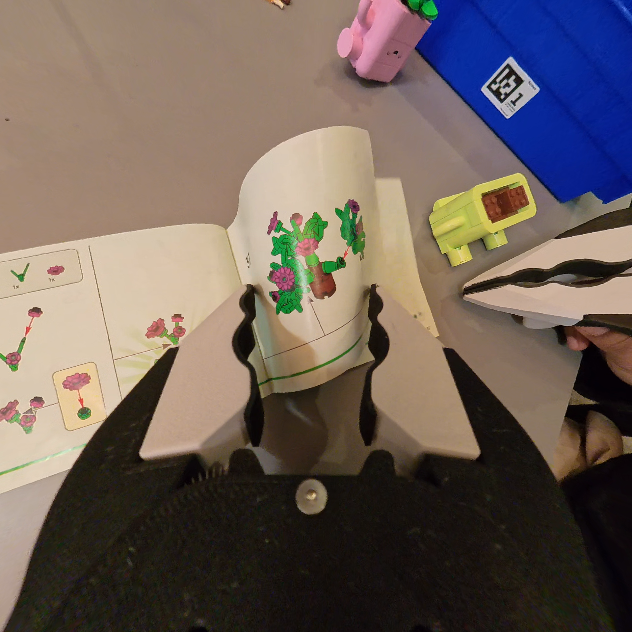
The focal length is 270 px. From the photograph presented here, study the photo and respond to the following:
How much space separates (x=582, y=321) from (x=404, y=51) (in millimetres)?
241

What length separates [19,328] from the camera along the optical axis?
120 millimetres

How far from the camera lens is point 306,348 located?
12.7 centimetres

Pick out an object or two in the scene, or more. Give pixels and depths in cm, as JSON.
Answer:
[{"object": "curled booklet", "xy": [308, 219], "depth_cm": 11.7}]

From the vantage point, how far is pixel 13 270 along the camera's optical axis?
12.4 centimetres

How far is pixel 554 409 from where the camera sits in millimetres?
224

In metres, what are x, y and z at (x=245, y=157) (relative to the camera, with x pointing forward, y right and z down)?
(0.182, -0.048, -0.109)

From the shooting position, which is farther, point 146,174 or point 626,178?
point 626,178

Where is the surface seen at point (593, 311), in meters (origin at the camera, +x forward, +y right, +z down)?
(0.158, 0.166, -0.002)

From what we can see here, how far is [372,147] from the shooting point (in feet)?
0.727

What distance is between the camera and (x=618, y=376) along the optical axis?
0.700 ft

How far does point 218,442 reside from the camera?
6.4 cm

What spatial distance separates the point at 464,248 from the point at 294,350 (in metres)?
0.164

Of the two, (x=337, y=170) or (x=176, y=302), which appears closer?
(x=337, y=170)

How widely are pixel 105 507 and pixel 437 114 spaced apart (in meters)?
0.350

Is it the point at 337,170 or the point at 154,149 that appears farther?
the point at 154,149

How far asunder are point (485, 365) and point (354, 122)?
225 mm

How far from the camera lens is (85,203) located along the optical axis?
0.145 metres
